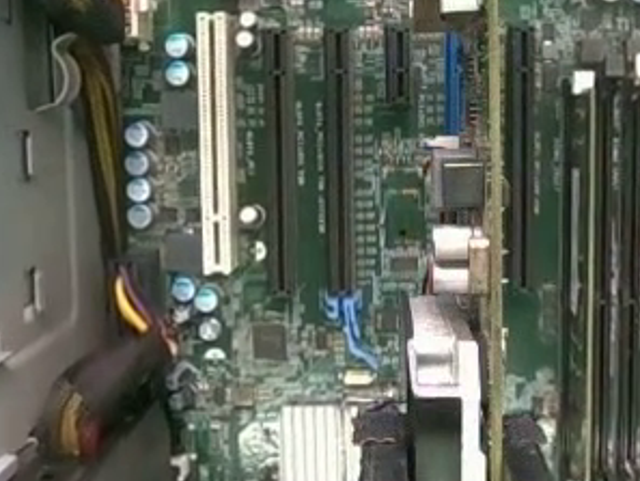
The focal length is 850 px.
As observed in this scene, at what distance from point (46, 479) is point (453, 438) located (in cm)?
13.1

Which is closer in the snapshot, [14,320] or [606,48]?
[14,320]

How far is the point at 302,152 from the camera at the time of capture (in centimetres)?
29.2

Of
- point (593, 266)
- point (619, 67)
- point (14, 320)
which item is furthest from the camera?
point (593, 266)

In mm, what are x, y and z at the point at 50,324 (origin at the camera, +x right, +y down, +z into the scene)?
(-78, 24, 259)

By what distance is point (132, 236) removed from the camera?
0.984 feet

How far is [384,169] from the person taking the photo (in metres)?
0.29

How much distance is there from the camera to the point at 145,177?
11.59 inches

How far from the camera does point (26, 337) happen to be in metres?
0.24

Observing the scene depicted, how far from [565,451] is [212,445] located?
0.12 meters

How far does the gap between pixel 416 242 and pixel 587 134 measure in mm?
68

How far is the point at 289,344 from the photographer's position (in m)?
0.30

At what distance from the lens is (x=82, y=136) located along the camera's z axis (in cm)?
28.3

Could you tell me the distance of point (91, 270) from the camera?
0.952ft

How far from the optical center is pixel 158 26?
29.0cm

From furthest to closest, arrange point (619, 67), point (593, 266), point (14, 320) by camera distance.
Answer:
1. point (593, 266)
2. point (619, 67)
3. point (14, 320)

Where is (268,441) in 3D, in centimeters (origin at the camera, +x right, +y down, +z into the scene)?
(-1.8, 7.0, 30.8)

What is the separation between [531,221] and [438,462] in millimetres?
167

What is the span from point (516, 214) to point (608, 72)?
0.06m

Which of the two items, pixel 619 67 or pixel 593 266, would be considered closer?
pixel 619 67

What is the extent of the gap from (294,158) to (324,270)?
0.132 ft

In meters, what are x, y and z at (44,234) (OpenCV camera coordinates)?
(-0.079, -0.002, 0.255)
